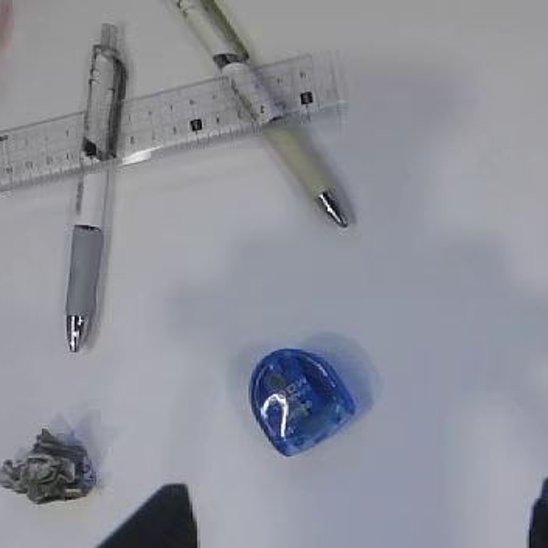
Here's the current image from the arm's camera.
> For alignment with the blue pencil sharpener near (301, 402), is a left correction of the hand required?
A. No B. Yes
B.
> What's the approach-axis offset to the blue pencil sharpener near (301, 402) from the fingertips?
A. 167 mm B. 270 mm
A.
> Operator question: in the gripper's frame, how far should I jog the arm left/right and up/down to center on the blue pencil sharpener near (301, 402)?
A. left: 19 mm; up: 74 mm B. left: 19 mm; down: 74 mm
B.
